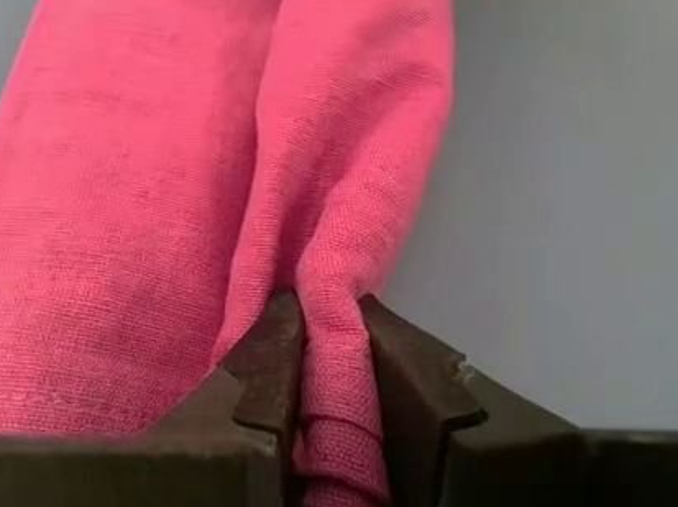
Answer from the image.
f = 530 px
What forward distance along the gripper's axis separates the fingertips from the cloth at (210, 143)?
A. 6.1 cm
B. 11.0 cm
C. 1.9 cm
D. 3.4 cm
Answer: D. 3.4 cm
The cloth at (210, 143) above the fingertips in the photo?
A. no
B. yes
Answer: B. yes
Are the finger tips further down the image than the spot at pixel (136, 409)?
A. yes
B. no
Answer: B. no
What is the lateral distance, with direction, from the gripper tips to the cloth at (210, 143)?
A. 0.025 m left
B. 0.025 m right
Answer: A. 0.025 m left
